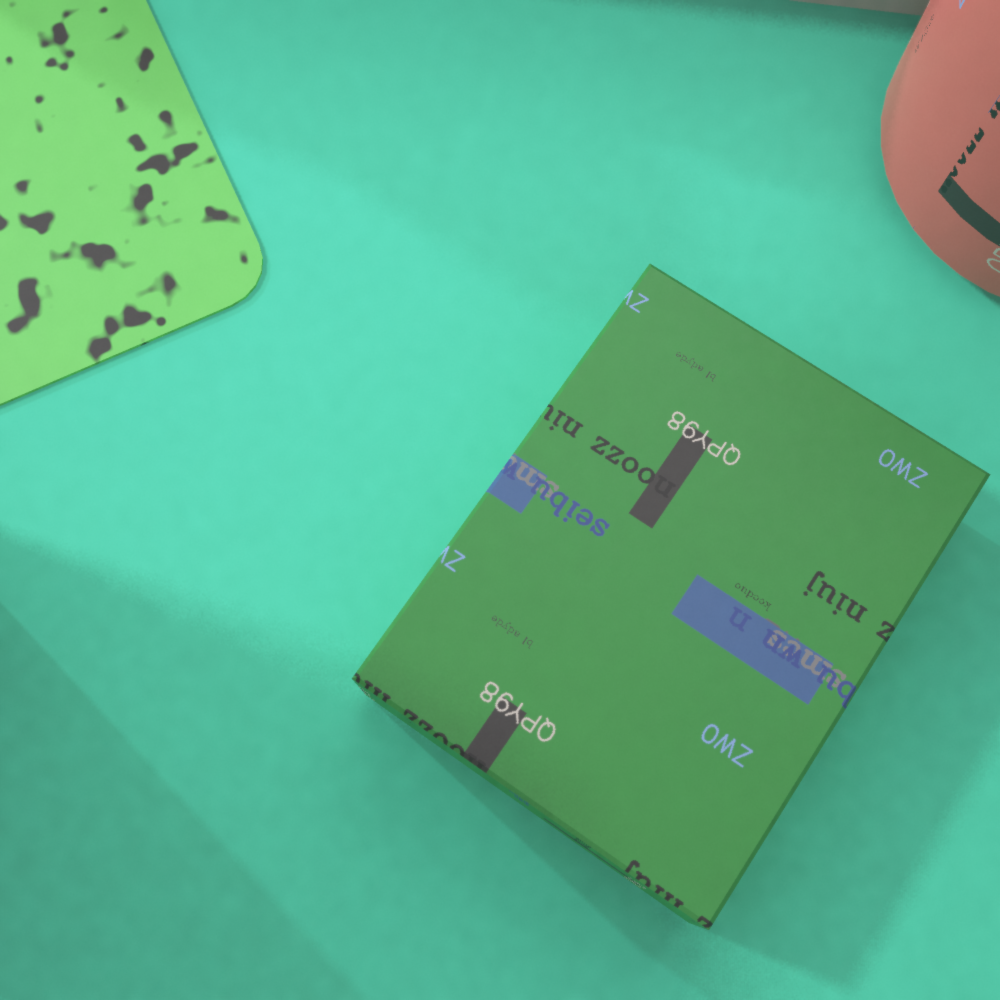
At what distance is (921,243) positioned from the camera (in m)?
0.270

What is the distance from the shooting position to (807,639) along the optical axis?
0.223 metres

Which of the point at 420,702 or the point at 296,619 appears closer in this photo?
the point at 420,702

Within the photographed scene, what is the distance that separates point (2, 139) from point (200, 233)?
1.89 inches

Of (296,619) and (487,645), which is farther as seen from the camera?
(296,619)

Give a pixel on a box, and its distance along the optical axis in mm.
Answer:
[673, 592], 225 mm

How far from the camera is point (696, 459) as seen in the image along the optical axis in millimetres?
231

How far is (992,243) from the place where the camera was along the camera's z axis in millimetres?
247

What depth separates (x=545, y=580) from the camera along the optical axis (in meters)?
0.226

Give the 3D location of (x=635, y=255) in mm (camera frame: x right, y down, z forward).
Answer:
(28, -50, 270)

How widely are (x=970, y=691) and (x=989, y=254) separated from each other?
8.3cm

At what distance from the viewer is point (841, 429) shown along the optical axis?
233mm

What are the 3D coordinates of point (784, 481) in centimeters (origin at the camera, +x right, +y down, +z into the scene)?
(5.0, -0.3, 23.0)

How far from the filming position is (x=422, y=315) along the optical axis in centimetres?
26.6

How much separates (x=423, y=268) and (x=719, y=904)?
0.136 metres

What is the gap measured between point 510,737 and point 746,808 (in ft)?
0.132

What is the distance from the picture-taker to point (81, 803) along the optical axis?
242 mm

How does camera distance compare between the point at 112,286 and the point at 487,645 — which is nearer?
the point at 487,645
